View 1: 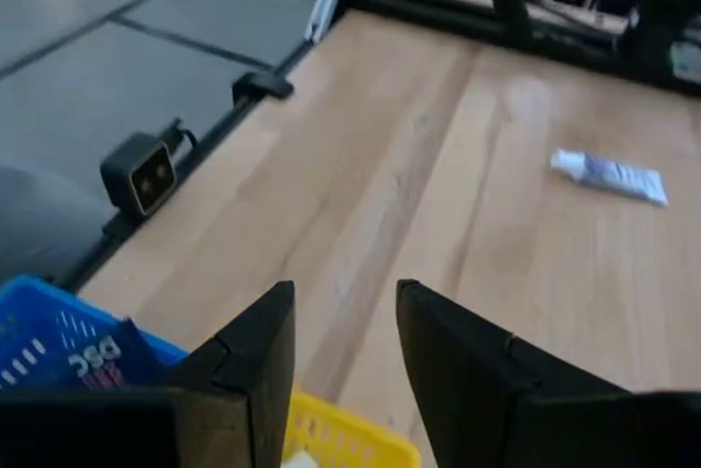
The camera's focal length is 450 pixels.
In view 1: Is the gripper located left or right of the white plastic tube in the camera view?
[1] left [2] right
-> [1]
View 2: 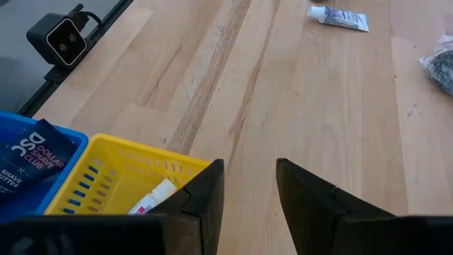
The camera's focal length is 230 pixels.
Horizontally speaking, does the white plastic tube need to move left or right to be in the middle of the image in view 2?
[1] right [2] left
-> [2]
